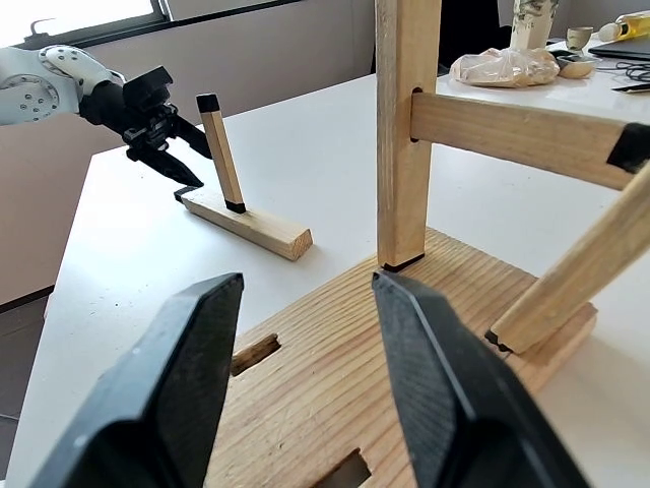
[request] The spot at pixel <179, 277> and the spot at pixel <578, 243>: distance (centimetres)? Round it. Write numbers in words.
[reply] thirty centimetres
[request] The spot at pixel <441, 305> and the spot at pixel <145, 277>: distance (centimetres)? Round it. Write numbers in words.
[reply] thirty-one centimetres
[request] The spot at pixel <441, 134> and the spot at pixel <92, 240>: distance (centimetres)? Round it. Write numbers in words.
[reply] forty-one centimetres
[request] Which of the spot at pixel <213, 435> and the spot at pixel <578, 243> is the camera farther from?
[reply] the spot at pixel <578, 243>
[request] I'd like to know which is nearer the camera: the spot at pixel <441, 305> or the spot at pixel <145, 277>.
[reply] the spot at pixel <441, 305>
